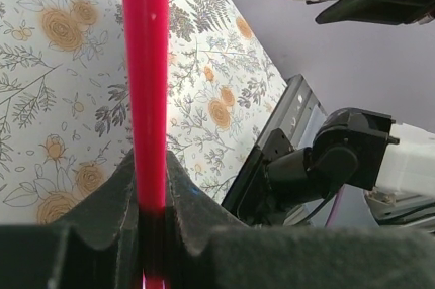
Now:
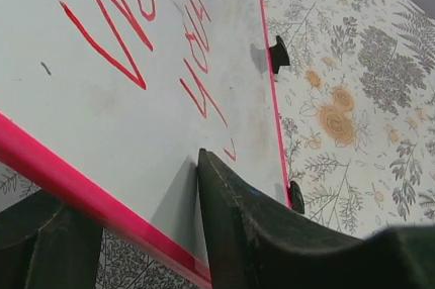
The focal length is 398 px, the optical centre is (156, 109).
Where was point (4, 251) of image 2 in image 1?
on the gripper
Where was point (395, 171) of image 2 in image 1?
[112, 92]
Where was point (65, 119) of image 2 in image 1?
out of view
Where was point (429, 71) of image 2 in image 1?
[201, 30]
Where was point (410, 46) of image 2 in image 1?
[191, 5]
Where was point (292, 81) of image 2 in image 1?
out of view
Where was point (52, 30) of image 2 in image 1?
out of view
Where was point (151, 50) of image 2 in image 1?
out of view
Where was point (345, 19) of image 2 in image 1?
out of view
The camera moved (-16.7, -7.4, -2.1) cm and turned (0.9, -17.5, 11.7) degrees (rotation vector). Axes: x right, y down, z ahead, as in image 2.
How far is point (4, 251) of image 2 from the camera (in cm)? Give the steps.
In image 1: it moves with the camera, so can't triangulate
Estimated depth ≈ 5.4 cm
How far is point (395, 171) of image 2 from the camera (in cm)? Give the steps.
In image 1: (112, 92)
Lens distortion: small
Without the rotation = (112, 92) rotated by (-0.9, 17.5, -11.7) degrees = (232, 95)
Disparity in x = 232 - 395 = -163 px
Pixels from centre = 232 - 156 = 76 px
Depth = (focal length * move right - pixels from centre * move ahead) / disparity = (398 * (-16.7) - 76 * (-2.1)) / (-163) = (-6646.6 - (-159.6)) / (-163) = -6487 / (-163) = 39.8 cm
